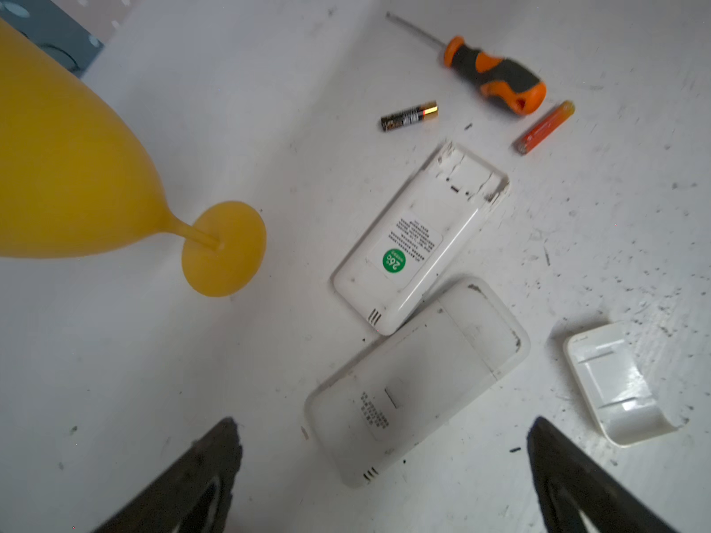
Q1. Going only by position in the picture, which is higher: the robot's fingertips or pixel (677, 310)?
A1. pixel (677, 310)

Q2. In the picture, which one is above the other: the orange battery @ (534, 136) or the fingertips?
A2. the orange battery @ (534, 136)

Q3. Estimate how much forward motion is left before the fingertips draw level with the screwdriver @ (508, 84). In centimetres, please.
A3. 16.5 centimetres

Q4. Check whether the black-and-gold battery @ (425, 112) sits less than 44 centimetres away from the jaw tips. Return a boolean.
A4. true

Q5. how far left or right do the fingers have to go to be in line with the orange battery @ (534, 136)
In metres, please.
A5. 0.106 metres to the right

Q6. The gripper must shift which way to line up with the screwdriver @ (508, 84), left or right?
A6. right

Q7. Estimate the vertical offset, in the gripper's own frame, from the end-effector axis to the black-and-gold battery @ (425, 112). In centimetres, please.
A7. 8.0 centimetres up

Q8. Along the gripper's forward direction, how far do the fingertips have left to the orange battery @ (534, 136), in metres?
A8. 0.152 metres

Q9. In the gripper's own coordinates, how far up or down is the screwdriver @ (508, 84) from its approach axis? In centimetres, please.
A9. 9.6 centimetres up

